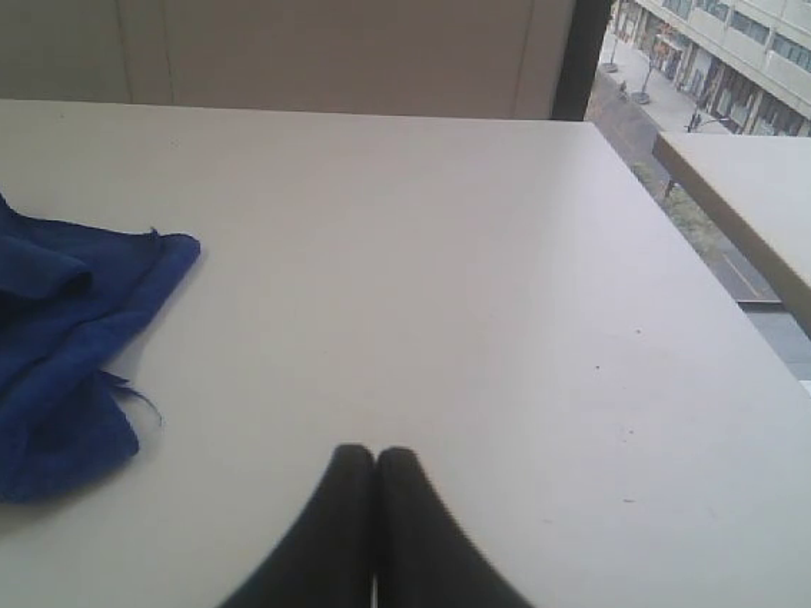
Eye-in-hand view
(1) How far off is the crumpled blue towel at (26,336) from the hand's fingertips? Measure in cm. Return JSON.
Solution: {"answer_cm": 32.1}
